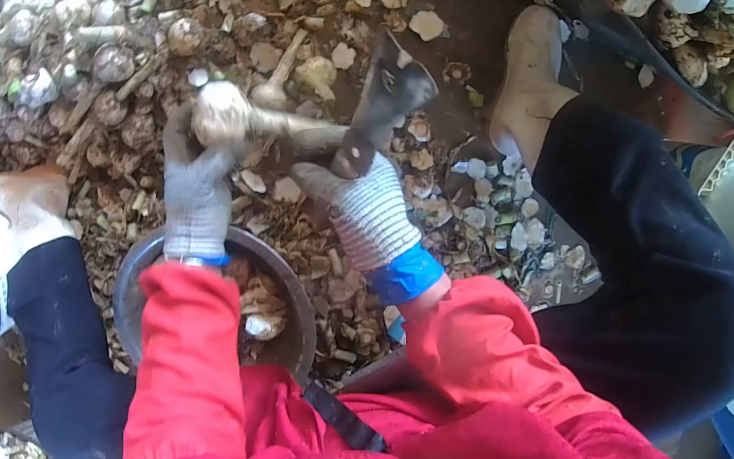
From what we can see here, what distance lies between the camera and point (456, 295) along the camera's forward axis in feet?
0.991

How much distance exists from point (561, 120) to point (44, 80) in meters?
0.633

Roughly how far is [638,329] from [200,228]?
0.389 metres

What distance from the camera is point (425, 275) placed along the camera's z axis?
0.323m

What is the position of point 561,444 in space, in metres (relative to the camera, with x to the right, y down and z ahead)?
(0.109, 0.109, 0.173)

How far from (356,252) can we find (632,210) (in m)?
0.258

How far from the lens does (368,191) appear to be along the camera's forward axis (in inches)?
12.35

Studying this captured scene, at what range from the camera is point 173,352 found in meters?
0.299

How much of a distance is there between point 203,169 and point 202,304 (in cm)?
11.9

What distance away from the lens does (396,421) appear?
1.056 ft

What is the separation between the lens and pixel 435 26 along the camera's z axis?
51.9 cm

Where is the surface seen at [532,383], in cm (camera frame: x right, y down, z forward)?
(13.6, 11.7, 28.2)

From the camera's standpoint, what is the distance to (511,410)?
21.9 cm

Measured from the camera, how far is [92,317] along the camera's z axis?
1.560ft

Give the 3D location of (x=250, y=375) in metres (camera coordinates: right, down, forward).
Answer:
(-0.143, 0.183, 0.461)

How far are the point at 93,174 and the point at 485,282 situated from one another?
0.636m

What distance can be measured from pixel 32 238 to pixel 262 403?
0.471 metres

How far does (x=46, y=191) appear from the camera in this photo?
0.505 metres
